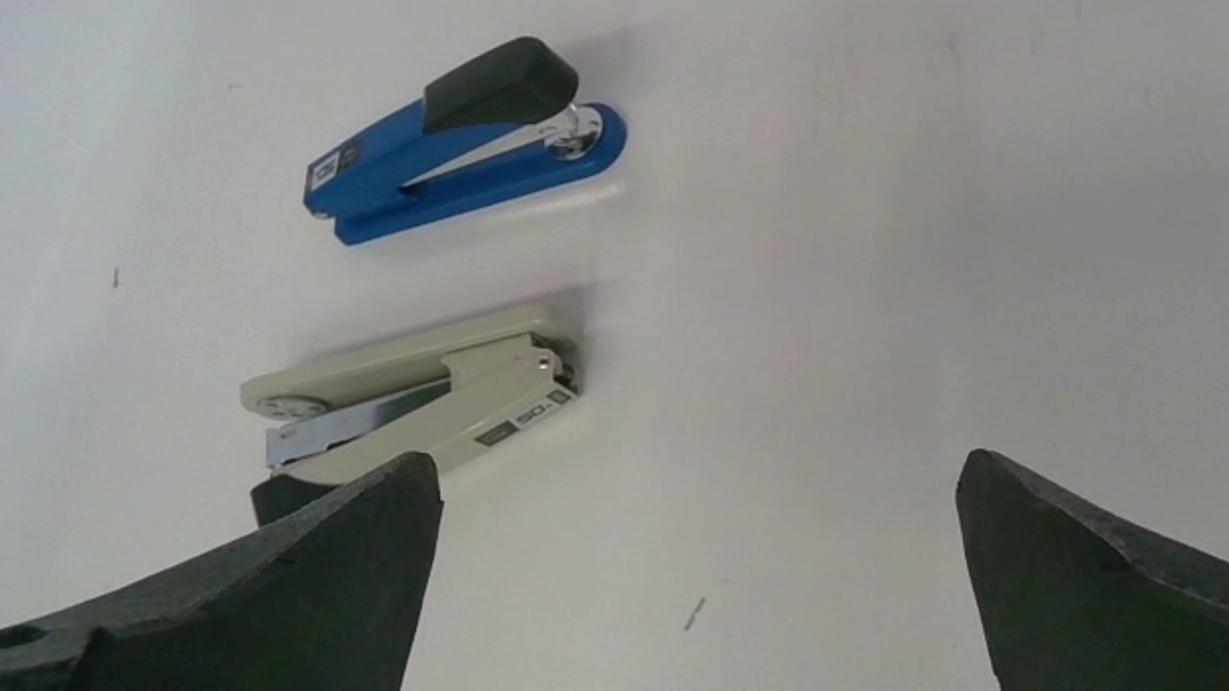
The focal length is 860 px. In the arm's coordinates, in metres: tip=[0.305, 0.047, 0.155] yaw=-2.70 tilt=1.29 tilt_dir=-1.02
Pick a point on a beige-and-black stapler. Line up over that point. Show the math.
Beige-and-black stapler: at (449, 387)
Where the gripper would land: (861, 582)
Offset right in the picture: about -0.157 m
Offset up in the picture: about 0.083 m
Picture right, in the arm's axes = (cos(yaw), sin(yaw)) = (cos(-2.70), sin(-2.70)) = (-0.904, -0.427)
Picture up, in the arm's axes = (-sin(yaw), cos(yaw)) = (0.427, -0.904)
Move = offset right * picture right + offset up * picture up = -0.157 * (-0.904, -0.427) + 0.083 * (0.427, -0.904) = (0.177, -0.008) m
Target = tip + move = (0.305, 0.047) + (0.177, -0.008) = (0.482, 0.039) m
Distance to move = sqrt(0.177^2 + (-0.008)^2) = 0.177 m
Lined up to begin with (within 0.02 m)? 0.177 >= 0.02, so no
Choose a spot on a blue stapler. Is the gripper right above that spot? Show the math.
Blue stapler: at (497, 137)
Where the gripper would land: (861, 582)
Offset right in the picture: about -0.135 m
Offset up in the picture: about 0.188 m
Picture right, in the arm's axes = (cos(yaw), sin(yaw)) = (cos(-2.70), sin(-2.70)) = (-0.904, -0.427)
Picture up, in the arm's axes = (-sin(yaw), cos(yaw)) = (0.427, -0.904)
Move = offset right * picture right + offset up * picture up = -0.135 * (-0.904, -0.427) + 0.188 * (0.427, -0.904) = (0.202, -0.112) m
Target = tip + move = (0.305, 0.047) + (0.202, -0.112) = (0.507, -0.065) m
Distance to move = sqrt(0.202^2 + (-0.112)^2) = 0.231 m
Lined up (within 0.02 m)? 0.231 >= 0.02, so no
